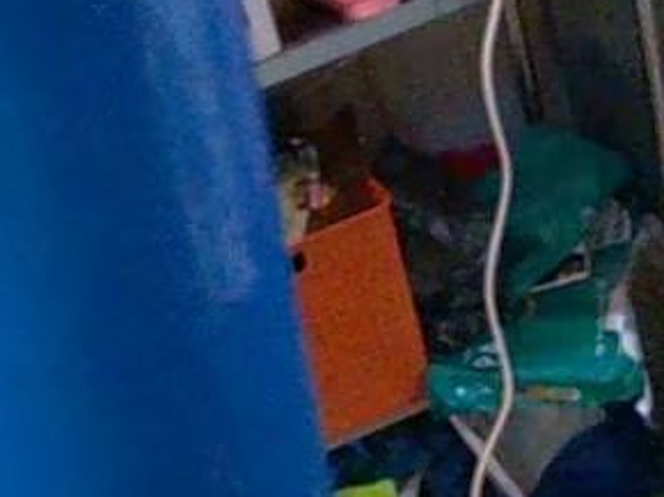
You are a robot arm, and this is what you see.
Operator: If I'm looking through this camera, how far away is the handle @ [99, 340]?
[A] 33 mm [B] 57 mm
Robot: B
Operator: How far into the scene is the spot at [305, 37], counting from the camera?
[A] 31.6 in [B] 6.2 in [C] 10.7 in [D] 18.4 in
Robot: A
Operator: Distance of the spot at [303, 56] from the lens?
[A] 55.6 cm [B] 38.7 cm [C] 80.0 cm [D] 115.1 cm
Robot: C
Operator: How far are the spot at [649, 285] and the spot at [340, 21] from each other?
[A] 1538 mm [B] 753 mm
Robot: B
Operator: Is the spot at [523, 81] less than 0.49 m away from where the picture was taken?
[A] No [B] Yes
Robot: A
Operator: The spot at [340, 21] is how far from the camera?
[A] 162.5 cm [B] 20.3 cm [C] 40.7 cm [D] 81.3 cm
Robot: D
